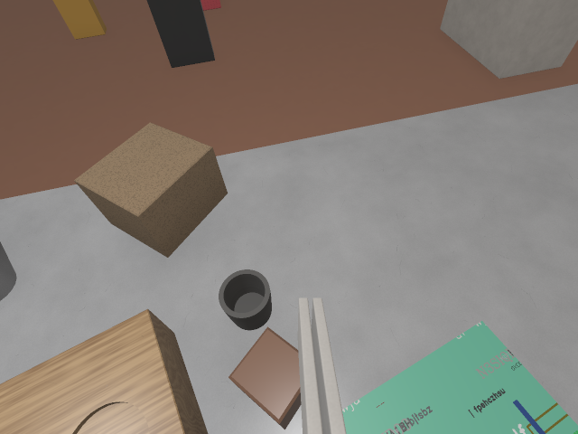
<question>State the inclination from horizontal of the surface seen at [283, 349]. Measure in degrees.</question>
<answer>1</answer>
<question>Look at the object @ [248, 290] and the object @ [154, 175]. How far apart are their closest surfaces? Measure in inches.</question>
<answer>2.5</answer>
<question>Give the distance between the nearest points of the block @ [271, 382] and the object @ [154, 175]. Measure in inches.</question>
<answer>4.2</answer>
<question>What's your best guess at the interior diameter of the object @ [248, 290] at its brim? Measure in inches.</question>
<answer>1.0</answer>
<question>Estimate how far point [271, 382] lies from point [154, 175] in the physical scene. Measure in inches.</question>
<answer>6.1</answer>
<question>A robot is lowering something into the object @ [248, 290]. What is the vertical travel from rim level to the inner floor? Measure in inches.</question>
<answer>1.0</answer>
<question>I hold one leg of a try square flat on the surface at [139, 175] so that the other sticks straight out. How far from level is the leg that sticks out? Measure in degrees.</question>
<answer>90</answer>
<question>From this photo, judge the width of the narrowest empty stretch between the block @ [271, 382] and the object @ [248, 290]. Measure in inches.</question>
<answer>0.5</answer>
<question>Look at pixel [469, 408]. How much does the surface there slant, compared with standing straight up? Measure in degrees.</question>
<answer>90</answer>
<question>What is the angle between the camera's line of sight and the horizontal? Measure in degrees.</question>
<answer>53</answer>
